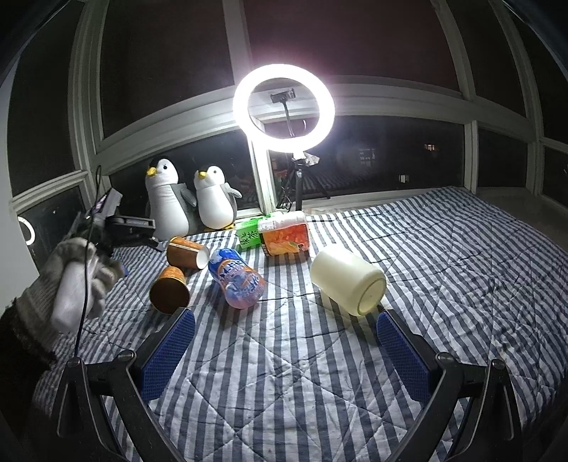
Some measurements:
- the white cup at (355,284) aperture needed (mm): 69
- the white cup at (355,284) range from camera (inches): 10
